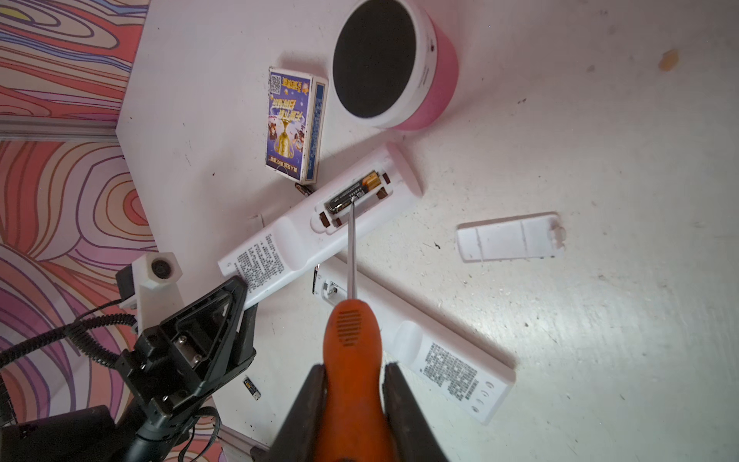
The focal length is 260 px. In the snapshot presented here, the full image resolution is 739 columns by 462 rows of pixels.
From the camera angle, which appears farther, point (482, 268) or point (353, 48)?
point (482, 268)

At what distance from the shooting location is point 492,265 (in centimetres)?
18.0

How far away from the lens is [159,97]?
43.3cm

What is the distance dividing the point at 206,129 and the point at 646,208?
44.7cm

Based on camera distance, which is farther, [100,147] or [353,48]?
[100,147]

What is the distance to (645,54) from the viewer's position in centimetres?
12.0

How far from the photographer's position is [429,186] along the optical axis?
194mm

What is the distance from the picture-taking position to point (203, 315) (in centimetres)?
22.9

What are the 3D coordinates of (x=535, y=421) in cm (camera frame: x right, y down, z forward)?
(13.0, 12.9, 18.6)

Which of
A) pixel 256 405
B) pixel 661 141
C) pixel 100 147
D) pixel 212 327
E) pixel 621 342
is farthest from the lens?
pixel 100 147

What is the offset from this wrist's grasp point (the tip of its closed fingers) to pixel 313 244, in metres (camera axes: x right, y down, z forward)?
(-0.032, -0.040, 0.110)

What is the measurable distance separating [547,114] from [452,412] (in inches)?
8.96

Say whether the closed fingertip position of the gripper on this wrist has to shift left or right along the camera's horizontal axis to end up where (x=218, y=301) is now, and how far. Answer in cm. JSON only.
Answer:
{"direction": "left", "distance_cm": 11.6}

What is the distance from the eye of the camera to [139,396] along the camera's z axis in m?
0.20

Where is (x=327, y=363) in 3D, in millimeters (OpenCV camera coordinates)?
(-9, 43, 89)

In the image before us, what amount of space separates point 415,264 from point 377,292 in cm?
4.2

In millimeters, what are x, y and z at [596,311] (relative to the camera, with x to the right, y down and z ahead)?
(141, 44, 151)

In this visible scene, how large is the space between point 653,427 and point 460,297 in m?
0.12

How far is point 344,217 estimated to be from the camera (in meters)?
0.20

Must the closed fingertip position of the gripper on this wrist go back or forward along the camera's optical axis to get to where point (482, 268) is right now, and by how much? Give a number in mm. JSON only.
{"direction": "forward", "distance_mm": 90}

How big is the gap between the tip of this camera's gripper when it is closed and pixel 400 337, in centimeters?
13.4

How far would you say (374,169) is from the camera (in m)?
0.20

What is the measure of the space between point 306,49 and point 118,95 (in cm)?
59.3

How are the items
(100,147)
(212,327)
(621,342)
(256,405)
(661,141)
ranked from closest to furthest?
(661,141)
(621,342)
(212,327)
(256,405)
(100,147)

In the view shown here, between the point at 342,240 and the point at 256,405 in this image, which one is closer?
the point at 342,240

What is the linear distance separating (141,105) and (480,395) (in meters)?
0.66

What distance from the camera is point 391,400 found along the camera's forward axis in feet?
0.24
